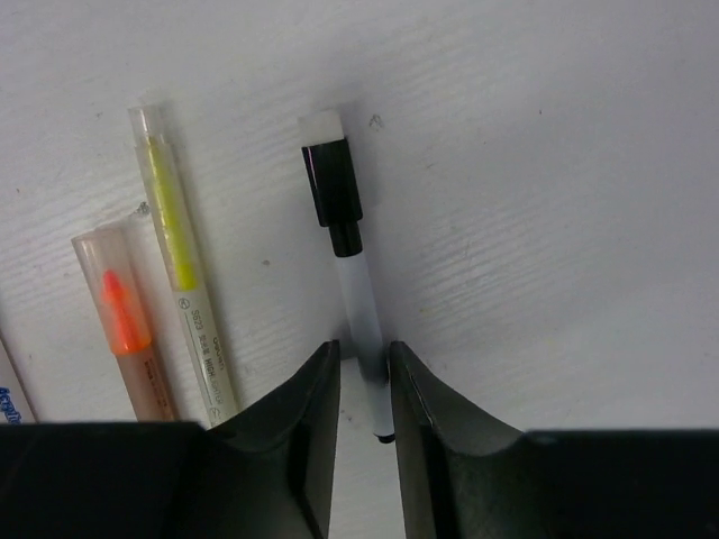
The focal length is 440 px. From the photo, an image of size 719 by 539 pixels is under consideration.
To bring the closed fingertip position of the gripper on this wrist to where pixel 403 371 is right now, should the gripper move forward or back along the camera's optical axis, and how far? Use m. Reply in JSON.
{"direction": "back", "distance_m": 0.035}

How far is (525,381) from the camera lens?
0.16m

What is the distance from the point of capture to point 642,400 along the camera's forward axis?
0.540ft

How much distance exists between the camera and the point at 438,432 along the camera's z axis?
0.241 ft

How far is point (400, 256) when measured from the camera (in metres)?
0.14

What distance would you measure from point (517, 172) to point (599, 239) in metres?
0.04

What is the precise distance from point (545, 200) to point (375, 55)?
6.7 centimetres

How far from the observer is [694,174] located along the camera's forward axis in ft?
0.45

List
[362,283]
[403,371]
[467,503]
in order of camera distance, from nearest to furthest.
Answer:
[467,503] → [403,371] → [362,283]

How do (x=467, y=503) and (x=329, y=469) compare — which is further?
(x=329, y=469)

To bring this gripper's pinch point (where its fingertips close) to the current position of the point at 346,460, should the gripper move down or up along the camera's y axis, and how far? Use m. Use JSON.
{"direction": "down", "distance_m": 0.053}

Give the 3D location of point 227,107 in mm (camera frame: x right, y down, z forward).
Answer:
(-40, -49, 126)

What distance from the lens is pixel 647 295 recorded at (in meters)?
0.15

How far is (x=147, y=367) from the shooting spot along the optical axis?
145mm

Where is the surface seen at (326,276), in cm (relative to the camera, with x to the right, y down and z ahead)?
(-1.4, 0.0, 14.4)

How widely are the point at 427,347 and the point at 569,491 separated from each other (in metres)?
0.12

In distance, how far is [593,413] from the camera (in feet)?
0.55

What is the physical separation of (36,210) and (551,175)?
159 mm

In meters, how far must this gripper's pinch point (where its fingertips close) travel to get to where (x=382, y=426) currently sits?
0.04

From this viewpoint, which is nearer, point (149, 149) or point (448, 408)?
point (448, 408)

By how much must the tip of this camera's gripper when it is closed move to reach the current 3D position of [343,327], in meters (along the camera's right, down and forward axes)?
(-0.007, -0.001, 0.001)

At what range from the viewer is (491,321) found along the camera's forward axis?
0.15 m

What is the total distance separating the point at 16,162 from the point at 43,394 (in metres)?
0.08

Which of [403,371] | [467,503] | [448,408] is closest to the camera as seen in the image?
[467,503]

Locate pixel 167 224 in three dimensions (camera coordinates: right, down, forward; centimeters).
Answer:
(-6.0, -1.6, 13.1)

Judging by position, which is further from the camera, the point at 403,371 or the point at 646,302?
the point at 646,302

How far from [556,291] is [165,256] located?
12.7cm
